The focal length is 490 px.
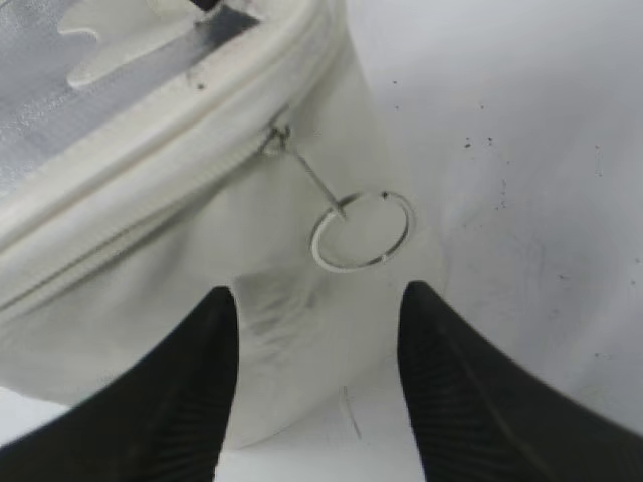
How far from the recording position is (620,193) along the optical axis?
0.222m

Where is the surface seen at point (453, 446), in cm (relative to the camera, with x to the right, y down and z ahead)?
(2.1, 3.7, 8.2)

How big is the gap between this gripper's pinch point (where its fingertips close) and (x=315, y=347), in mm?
62

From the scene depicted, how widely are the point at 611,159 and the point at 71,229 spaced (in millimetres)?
229

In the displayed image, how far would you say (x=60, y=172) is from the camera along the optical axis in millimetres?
103

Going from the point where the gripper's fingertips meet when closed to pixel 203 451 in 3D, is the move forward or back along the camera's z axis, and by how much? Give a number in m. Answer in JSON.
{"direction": "back", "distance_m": 0.029}

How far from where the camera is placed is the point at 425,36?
0.324 m

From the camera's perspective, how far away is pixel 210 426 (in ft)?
0.317

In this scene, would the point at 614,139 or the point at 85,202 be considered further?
the point at 614,139

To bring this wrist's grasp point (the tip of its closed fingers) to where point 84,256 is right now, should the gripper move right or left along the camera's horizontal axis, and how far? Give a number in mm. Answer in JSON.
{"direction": "left", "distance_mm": 49}

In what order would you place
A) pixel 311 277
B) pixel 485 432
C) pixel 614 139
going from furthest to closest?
pixel 614 139
pixel 311 277
pixel 485 432

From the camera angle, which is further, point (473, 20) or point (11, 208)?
point (473, 20)

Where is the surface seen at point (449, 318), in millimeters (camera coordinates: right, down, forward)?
(25, 19, 99)

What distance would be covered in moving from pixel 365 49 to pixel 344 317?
222 mm

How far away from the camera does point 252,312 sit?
0.496ft

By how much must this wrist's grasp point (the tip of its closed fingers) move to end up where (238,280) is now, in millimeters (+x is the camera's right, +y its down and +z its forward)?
(-23, -9, 17)

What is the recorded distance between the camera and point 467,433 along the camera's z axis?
0.074 meters

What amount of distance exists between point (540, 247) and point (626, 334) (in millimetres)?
49

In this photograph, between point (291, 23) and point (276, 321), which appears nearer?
point (291, 23)

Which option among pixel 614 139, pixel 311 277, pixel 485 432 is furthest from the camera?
pixel 614 139

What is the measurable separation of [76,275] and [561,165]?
218mm

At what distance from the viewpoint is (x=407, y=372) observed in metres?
0.113

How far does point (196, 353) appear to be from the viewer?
88mm

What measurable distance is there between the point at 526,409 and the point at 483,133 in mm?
220

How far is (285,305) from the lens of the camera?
15.9cm

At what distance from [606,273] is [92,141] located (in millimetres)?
199

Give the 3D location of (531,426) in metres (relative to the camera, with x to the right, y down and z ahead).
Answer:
(0.027, 0.027, 0.065)
